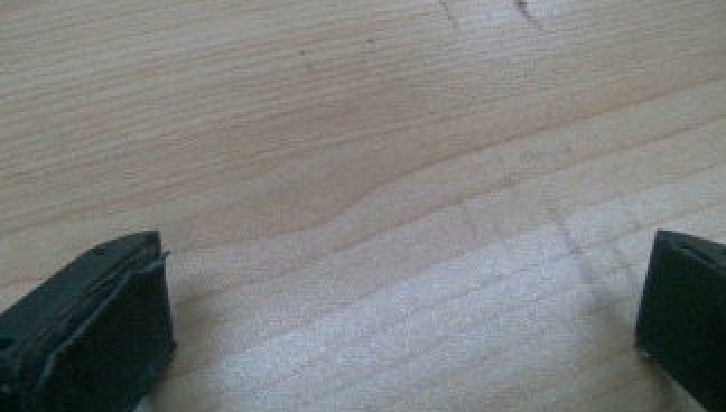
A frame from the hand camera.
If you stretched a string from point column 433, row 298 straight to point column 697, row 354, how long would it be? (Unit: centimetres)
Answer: 4.5 centimeters.
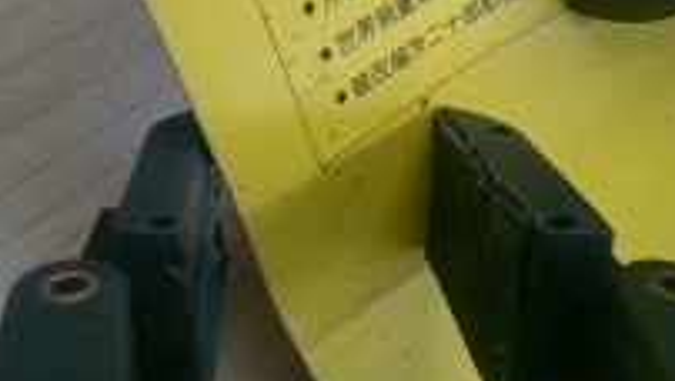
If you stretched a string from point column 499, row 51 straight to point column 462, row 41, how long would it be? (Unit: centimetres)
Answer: 0.6 centimeters.
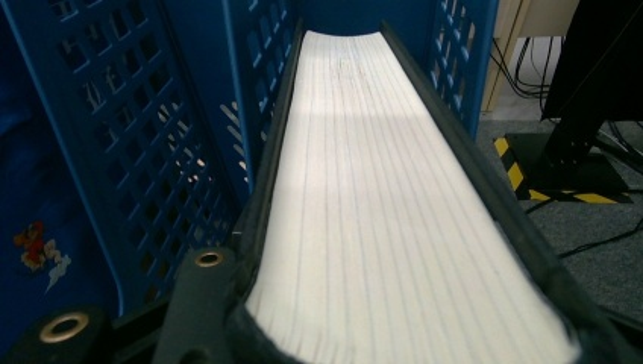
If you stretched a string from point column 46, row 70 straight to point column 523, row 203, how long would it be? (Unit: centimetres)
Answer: 125.4 centimeters.
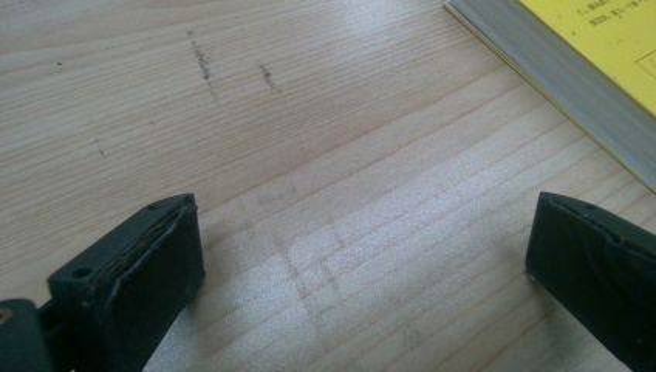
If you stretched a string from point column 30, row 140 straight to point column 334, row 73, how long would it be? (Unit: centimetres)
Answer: 11.2 centimeters.
